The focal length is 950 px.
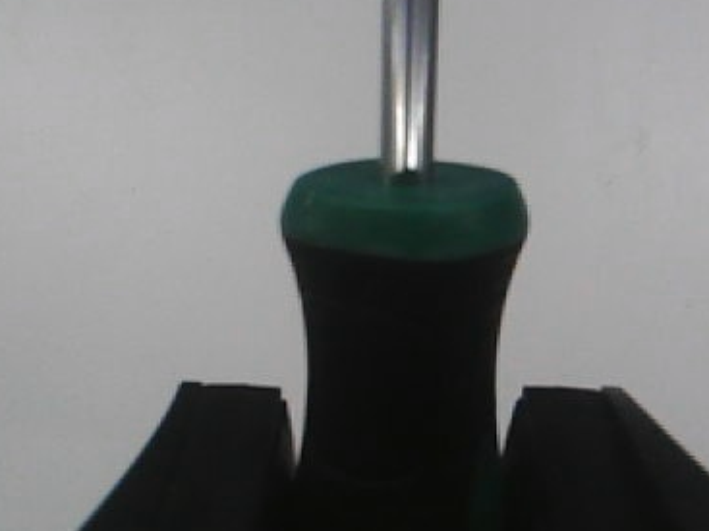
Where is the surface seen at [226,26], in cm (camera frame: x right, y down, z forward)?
(-6.1, -11.5, 45.4)

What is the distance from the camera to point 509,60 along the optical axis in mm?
442

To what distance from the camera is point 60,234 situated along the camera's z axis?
0.426 m

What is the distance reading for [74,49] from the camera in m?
0.454

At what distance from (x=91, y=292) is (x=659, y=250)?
245 millimetres

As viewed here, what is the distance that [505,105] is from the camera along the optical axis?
43.5cm

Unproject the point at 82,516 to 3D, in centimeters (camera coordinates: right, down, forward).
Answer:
(-10.6, 9.8, 38.9)

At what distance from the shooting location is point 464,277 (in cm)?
9.3

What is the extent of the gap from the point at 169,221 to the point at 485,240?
1.136 feet

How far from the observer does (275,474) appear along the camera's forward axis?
3.62 inches

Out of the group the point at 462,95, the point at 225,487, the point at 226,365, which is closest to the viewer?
the point at 225,487

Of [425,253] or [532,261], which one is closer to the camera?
[425,253]

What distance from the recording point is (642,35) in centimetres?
44.2

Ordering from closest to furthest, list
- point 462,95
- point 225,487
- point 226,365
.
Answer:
point 225,487 → point 226,365 → point 462,95

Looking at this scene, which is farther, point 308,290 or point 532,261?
point 532,261

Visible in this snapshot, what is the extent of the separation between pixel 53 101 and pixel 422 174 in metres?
0.381

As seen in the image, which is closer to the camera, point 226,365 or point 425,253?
point 425,253

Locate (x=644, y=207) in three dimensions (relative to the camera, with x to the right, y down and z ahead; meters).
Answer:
(0.128, -0.026, 0.416)

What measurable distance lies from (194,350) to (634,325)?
18.5cm

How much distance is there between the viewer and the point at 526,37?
0.445 meters

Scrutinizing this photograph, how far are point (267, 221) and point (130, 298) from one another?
6.6cm

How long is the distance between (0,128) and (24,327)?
9.6cm

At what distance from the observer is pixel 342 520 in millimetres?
98
